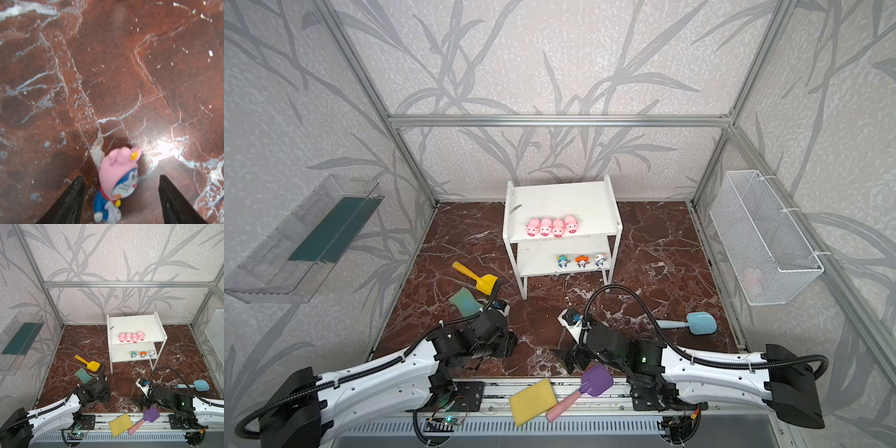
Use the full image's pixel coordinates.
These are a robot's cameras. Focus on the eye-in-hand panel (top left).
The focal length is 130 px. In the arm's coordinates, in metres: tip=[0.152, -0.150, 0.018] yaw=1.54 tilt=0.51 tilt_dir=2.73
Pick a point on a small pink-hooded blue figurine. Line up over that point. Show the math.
Small pink-hooded blue figurine: at (117, 184)
Where the gripper would land: (120, 184)
Error right in the image ≈ -0.004 m
Error up in the image ≈ 0.007 m
Image right, in the arm's axes = (cos(yaw), sin(yaw)) = (cos(1.54), sin(1.54)) = (0.031, 1.000)
Image up, in the arm's axes = (-sin(yaw), cos(yaw)) = (-1.000, 0.031)
Move = error right × image right + error up × image up = -0.004 × (0.031, 1.000) + 0.007 × (-1.000, 0.031) = (-0.007, -0.004) m
Goal = tip + move = (0.152, -0.150) + (-0.007, -0.004) = (0.145, -0.154) m
Length of the move = √((-0.007)² + (-0.004)²) = 0.008 m
Lined up before moving (within 0.02 m)? 0.008 < 0.02, so yes
